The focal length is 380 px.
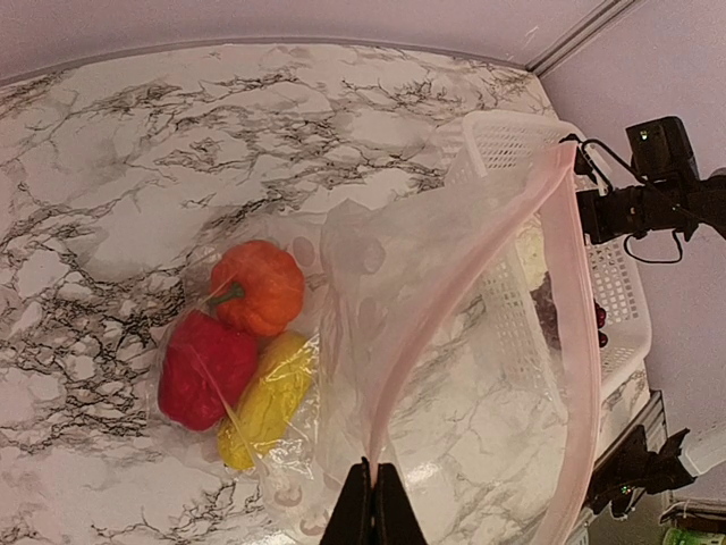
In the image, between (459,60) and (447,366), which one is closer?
(447,366)

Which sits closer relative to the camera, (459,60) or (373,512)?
(373,512)

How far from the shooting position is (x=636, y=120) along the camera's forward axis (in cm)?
54.6

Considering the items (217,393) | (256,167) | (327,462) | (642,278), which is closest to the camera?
(217,393)

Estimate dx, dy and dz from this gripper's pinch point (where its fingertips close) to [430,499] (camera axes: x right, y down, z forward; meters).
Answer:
(0.064, 0.182, 0.271)

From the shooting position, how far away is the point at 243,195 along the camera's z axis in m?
0.361

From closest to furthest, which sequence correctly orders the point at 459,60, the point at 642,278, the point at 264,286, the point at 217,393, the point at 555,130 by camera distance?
the point at 217,393, the point at 264,286, the point at 555,130, the point at 459,60, the point at 642,278

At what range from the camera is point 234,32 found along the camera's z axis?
1.323 ft

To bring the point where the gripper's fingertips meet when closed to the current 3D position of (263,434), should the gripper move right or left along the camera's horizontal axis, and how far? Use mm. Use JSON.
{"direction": "left", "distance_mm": 83}

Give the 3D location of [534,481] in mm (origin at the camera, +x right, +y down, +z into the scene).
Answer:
(218, 267, 427)

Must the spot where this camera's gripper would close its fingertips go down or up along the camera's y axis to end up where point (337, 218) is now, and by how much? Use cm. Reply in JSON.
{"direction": "up", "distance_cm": 11.6}

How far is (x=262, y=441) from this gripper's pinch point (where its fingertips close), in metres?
0.210

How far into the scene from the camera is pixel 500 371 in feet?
1.424

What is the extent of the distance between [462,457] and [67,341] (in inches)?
16.43

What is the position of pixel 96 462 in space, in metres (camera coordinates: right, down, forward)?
(-0.237, 0.158, 0.247)

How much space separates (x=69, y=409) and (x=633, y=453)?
2.512 feet

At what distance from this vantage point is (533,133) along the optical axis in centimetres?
45.1

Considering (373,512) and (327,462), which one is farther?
(327,462)

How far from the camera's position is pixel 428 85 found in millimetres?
513

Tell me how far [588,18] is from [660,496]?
0.976 metres

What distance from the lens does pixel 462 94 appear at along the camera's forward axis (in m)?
0.540

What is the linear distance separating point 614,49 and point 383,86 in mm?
481

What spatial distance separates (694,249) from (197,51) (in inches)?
32.43

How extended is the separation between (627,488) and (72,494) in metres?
0.800

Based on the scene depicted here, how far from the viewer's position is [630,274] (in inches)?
18.06

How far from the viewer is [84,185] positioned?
294 mm

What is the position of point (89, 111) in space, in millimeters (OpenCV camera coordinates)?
(-301, -180, 307)
